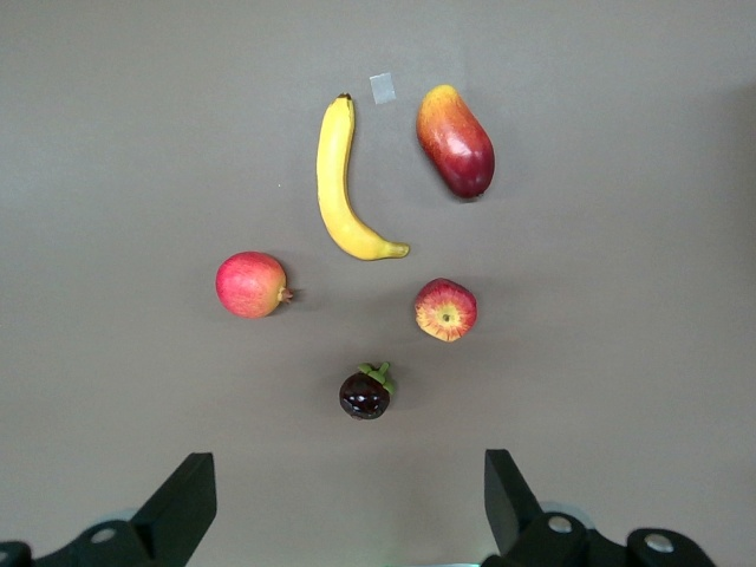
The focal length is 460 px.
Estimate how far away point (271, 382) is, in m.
0.60
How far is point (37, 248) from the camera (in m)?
0.58
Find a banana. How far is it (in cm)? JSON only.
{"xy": [337, 177], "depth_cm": 51.7}
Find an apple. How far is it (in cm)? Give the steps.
Pixel: (444, 311)
Endpoints: (417, 296), (473, 324)
Apparent span = sqrt((473 - 417)^2 + (324 - 296)^2) = 63 px
True span: about 7.0 cm
Depth = focal length * true span / apparent span = 460 * 7.0 / 63 = 51.1 cm
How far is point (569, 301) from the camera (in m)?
0.56
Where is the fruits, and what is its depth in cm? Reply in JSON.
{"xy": [364, 397], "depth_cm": 54.1}
